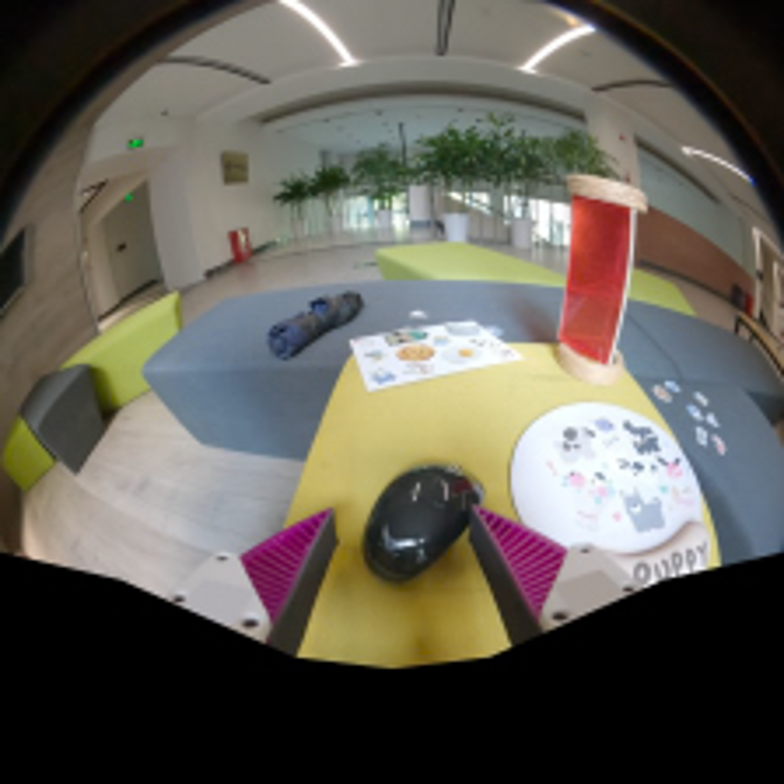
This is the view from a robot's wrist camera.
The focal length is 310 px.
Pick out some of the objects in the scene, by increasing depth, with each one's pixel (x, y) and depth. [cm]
1. black computer mouse: [425, 509], 17.8 cm
2. small sticker: [383, 376], 37.3 cm
3. white sticker sheet: [411, 355], 40.8 cm
4. folded blue umbrella: [292, 334], 51.9 cm
5. green upholstered bench: [439, 260], 106.3 cm
6. green potted plant: [453, 159], 282.1 cm
7. red fire extinguisher box: [239, 239], 421.3 cm
8. green potted plant: [379, 173], 479.6 cm
9. green potted plant: [327, 183], 496.6 cm
10. green potted plant: [292, 194], 508.0 cm

